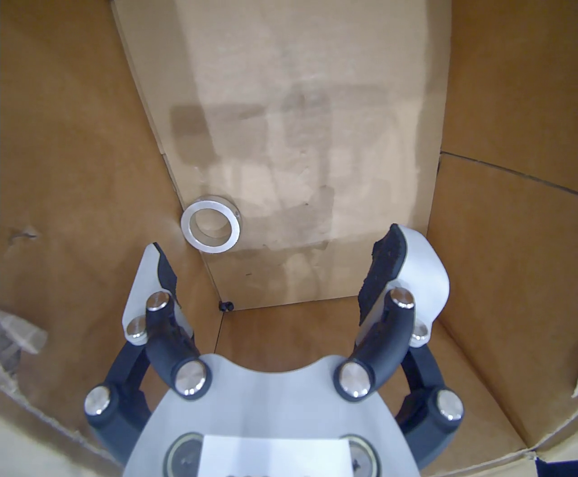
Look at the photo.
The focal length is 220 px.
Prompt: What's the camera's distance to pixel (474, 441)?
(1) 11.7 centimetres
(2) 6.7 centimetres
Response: (1) 11.7 centimetres

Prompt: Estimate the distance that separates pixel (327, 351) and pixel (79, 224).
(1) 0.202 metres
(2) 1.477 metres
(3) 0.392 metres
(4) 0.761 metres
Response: (1) 0.202 metres

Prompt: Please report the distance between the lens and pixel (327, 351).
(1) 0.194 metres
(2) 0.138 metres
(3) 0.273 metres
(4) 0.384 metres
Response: (1) 0.194 metres

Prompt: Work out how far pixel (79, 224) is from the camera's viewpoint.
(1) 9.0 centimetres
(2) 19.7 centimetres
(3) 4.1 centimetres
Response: (1) 9.0 centimetres

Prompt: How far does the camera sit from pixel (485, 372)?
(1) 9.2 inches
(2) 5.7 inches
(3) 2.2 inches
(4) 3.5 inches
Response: (2) 5.7 inches

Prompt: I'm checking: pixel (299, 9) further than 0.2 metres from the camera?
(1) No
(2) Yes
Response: (1) No

